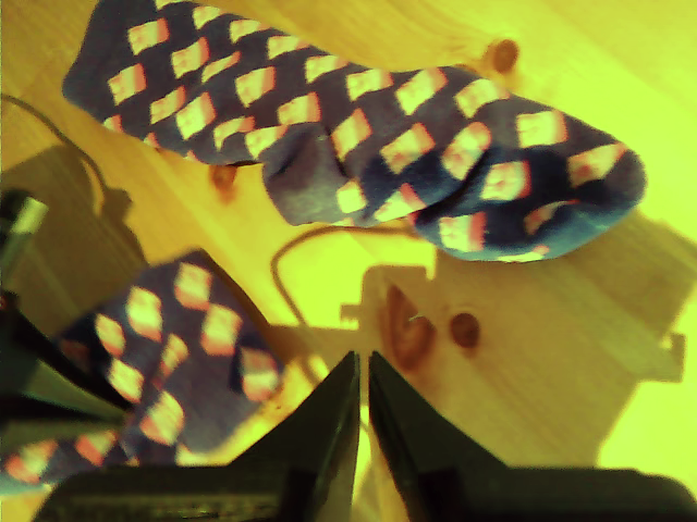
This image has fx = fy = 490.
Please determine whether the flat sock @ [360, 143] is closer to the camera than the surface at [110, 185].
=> Yes.
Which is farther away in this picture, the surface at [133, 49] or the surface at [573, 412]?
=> The surface at [133, 49].
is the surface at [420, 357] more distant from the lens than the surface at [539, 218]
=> Yes.
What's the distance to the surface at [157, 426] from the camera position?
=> 247 millimeters.
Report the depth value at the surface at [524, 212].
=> 194 millimeters.
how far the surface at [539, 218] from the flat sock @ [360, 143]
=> 82 millimeters.
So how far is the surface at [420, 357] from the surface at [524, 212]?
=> 82 millimeters.
